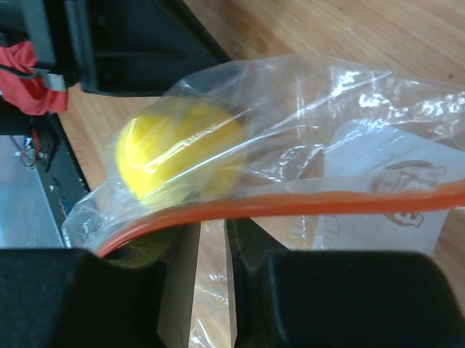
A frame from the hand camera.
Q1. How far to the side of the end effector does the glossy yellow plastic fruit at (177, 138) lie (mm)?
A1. left 20 millimeters

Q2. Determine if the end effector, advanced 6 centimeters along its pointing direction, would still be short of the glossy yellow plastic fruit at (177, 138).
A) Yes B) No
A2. B) No

